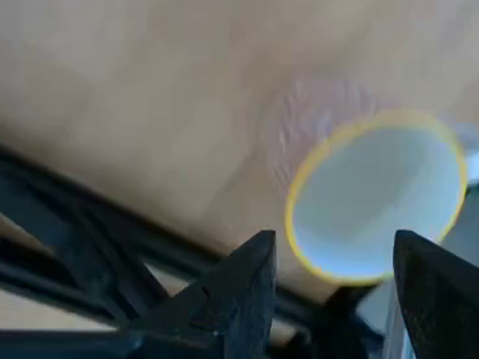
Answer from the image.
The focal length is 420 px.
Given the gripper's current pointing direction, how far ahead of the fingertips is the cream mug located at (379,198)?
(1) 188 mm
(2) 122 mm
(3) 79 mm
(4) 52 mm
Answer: (3) 79 mm
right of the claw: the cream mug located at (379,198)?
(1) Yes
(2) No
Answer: (1) Yes
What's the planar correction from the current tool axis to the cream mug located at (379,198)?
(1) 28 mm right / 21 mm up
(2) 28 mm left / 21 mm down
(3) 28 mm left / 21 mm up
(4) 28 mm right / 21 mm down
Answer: (4) 28 mm right / 21 mm down
